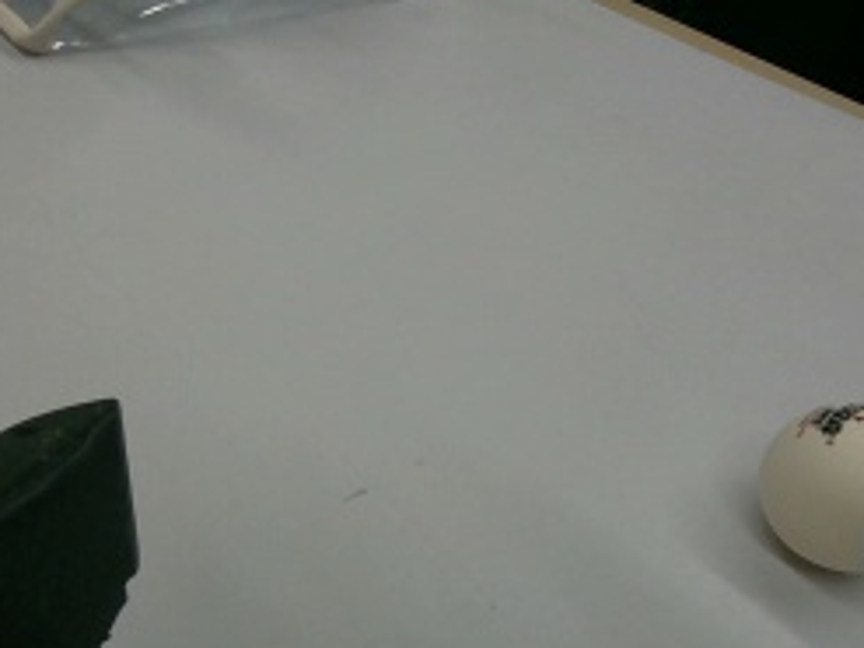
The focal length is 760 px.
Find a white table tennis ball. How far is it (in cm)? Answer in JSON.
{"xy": [827, 453], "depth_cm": 17.1}
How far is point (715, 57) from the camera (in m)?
0.44
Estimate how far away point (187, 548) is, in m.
0.17
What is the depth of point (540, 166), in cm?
31.6
